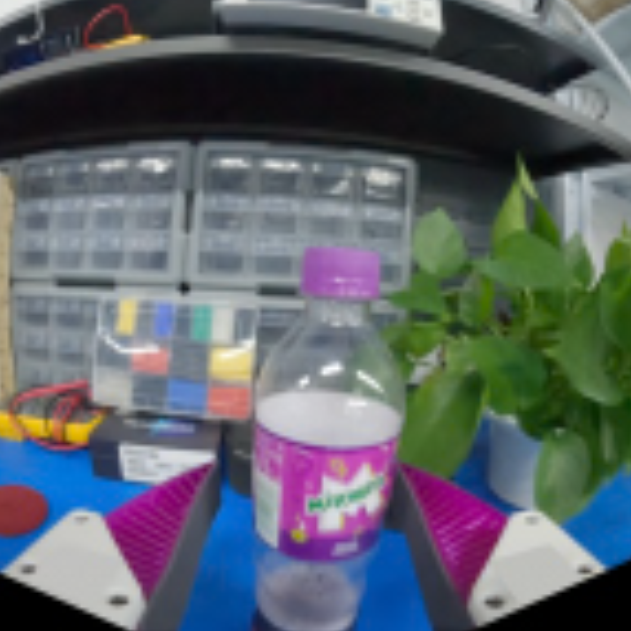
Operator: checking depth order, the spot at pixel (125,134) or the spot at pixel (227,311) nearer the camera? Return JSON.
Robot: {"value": "spot at pixel (227,311)"}
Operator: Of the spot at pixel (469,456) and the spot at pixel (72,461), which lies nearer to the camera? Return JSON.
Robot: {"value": "spot at pixel (72,461)"}
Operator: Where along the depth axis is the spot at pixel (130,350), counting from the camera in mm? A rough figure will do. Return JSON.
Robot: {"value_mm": 404}
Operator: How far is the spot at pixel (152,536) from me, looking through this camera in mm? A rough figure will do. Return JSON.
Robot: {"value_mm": 92}
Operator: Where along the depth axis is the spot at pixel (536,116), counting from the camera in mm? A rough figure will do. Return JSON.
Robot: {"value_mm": 358}
